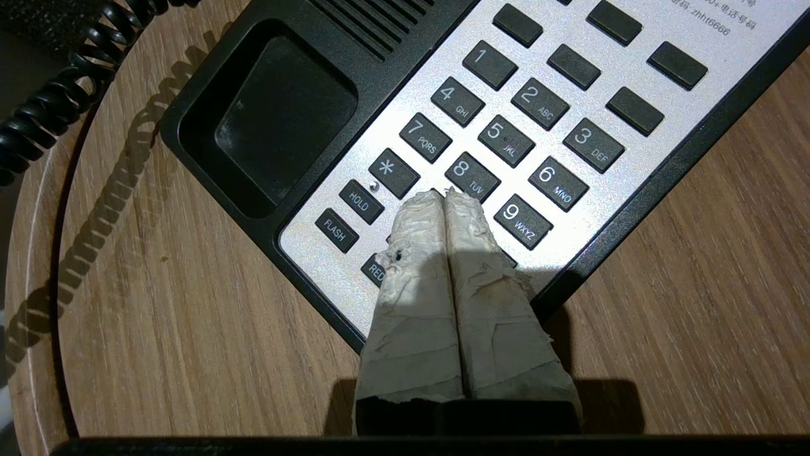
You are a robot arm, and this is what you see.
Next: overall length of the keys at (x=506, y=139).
~1.5cm

